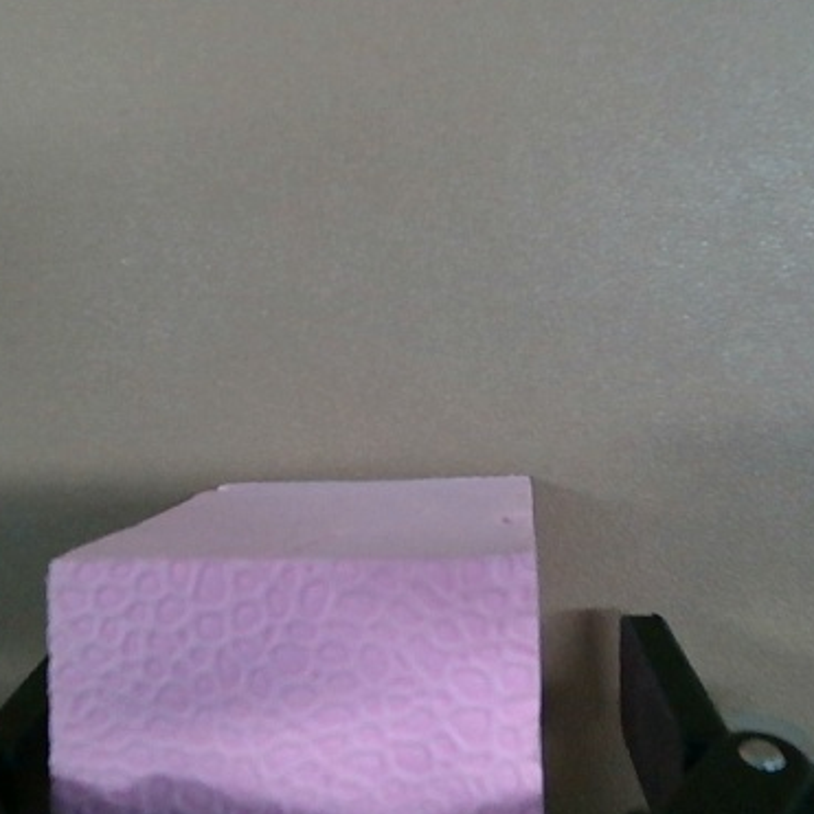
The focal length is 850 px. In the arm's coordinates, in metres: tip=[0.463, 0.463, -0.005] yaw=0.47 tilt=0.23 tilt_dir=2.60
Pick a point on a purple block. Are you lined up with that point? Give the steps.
Purple block: pixel (295, 659)
Going straight down, the gripper lands at: (372, 630)
Gap right in the image ≈ 0.003 m
Gap up in the image ≈ 0.015 m, after correcting for the viewing angle (in raw pixels, the point is below the landing spot)
Image right, in the arm's axes = (cos(yaw), sin(yaw)) = (cos(0.47), sin(0.47)) = (0.892, 0.453)
Image up, in the arm's axes = (-sin(yaw), cos(yaw)) = (-0.453, 0.892)
Move = gap right × image right + gap up × image up = 0.003 × (0.892, 0.453) + 0.015 × (-0.453, 0.892) = (-0.004, 0.015) m
Goal = tip + move = (0.463, 0.463) + (-0.004, 0.015) = (0.459, 0.478) m
Distance to move = √((-0.004)² + 0.015²) = 0.016 m
Lined up (within 0.02 m)? 0.016 < 0.02, so yes
